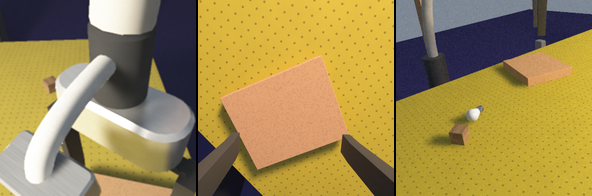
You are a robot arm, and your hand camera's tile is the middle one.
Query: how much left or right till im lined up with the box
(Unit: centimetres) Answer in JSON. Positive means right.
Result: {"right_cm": -0.1}
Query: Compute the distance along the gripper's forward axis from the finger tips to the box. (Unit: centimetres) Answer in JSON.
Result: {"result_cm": 10.3}
